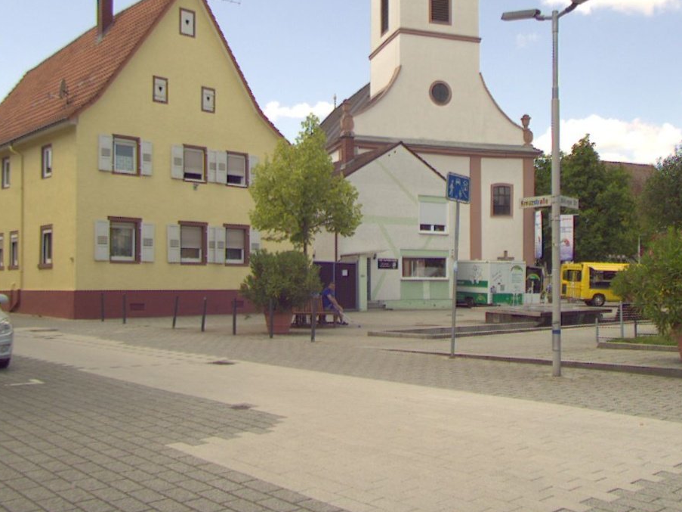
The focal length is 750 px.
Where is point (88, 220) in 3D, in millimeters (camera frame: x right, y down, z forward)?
(-8750, -1186, 25827)

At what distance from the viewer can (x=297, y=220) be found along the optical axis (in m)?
21.5

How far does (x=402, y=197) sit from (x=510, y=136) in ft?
81.1

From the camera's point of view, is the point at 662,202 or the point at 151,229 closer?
the point at 662,202

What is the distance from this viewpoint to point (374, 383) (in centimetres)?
1010

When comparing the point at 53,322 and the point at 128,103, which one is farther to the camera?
the point at 128,103

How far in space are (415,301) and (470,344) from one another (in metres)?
23.2

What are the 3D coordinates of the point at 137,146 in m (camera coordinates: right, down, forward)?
(-7.39, -3.82, 27.18)

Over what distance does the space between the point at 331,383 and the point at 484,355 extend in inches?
159

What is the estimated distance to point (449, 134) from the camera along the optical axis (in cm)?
5810

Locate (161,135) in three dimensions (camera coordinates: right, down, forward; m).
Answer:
(-6.69, -4.31, 27.83)

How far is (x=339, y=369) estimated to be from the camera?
11701 millimetres

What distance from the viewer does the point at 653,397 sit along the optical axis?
8.90 metres

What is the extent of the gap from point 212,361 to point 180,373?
1.89 metres

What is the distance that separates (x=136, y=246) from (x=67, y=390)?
61.5 feet

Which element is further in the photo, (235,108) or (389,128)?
(389,128)

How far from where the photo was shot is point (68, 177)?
2606 centimetres

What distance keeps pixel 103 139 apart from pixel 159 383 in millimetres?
18241

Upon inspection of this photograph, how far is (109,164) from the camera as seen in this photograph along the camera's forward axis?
26.3 m

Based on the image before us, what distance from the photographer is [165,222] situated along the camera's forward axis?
91.3ft

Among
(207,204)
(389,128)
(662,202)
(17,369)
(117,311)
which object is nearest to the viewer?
(17,369)

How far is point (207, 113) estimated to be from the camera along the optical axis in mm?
29244

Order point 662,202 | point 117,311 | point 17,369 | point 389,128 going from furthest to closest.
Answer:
point 389,128 > point 117,311 > point 662,202 > point 17,369
